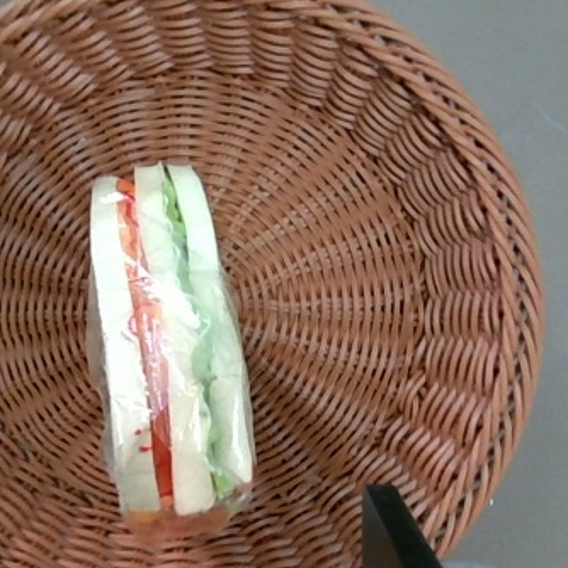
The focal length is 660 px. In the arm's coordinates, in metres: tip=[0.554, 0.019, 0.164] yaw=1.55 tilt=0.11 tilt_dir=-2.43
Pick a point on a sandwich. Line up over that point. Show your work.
Sandwich: at (170, 356)
Spot straight below the gripper: (187, 399)
Error right in the picture ≈ -0.006 m
Error up in the picture ≈ 0.012 m
Picture right, in the arm's axes = (cos(yaw), sin(yaw)) = (cos(1.55), sin(1.55)) = (0.021, 1.000)
Picture up, in the arm's axes = (-sin(yaw), cos(yaw)) = (-1.000, 0.021)
Move = error right × picture right + error up × picture up = -0.006 × (0.021, 1.000) + 0.012 × (-1.000, 0.021) = (-0.012, -0.006) m
Target = tip + move = (0.554, 0.019) + (-0.012, -0.006) = (0.542, 0.013) m
Distance to move = √((-0.012)² + (-0.006)²) = 0.013 m
Lined up before the move (within 0.02 m)? 0.013 < 0.02, so yes
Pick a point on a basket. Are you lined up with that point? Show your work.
Basket: at (378, 142)
Spot straight below the gripper: (187, 399)
Error right in the picture ≈ 0.077 m
Error up in the picture ≈ 0.092 m
Picture right, in the arm's axes = (cos(yaw), sin(yaw)) = (cos(1.55), sin(1.55)) = (0.021, 1.000)
Picture up, in the arm's axes = (-sin(yaw), cos(yaw)) = (-1.000, 0.021)
Move = error right × picture right + error up × picture up = 0.077 × (0.021, 1.000) + 0.092 × (-1.000, 0.021) = (-0.090, 0.079) m
Target = tip + move = (0.554, 0.019) + (-0.090, 0.079) = (0.464, 0.098) m
Distance to move = √((-0.090)² + 0.079²) = 0.120 m
Lined up (within 0.02 m)? 0.120 ≥ 0.02, so no
